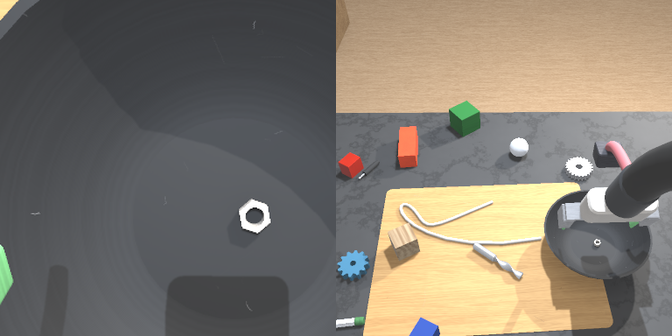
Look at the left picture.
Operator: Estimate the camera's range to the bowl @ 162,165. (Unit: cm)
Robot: 16.2 cm
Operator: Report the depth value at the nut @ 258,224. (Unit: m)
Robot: 0.155 m
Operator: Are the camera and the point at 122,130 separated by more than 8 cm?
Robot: Yes
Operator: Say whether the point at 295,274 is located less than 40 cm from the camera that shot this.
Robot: Yes
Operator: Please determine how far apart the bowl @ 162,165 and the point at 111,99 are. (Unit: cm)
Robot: 2.8 cm
